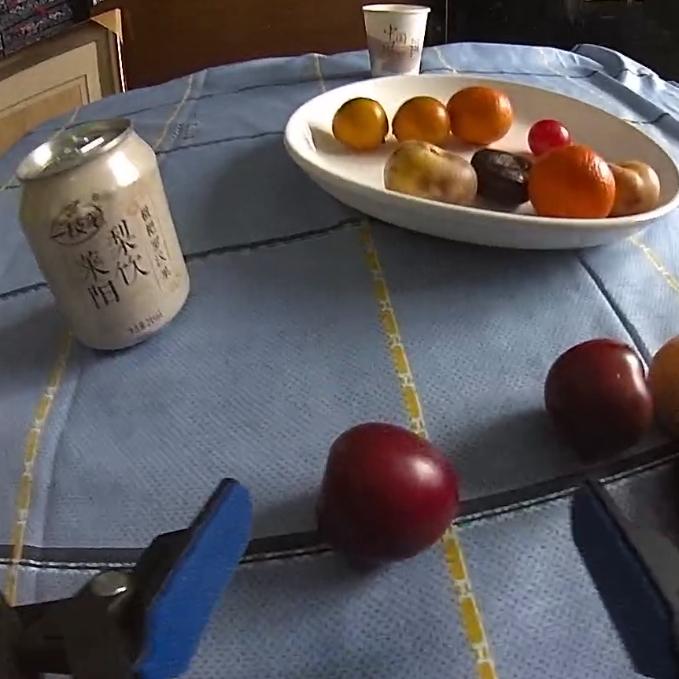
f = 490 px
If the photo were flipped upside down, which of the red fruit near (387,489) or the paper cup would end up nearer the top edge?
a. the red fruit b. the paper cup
a
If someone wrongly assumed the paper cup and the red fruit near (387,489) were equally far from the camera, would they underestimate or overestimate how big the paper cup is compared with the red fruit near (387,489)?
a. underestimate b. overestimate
a
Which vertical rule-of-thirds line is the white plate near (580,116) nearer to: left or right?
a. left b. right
b
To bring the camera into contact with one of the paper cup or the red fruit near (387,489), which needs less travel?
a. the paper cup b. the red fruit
b
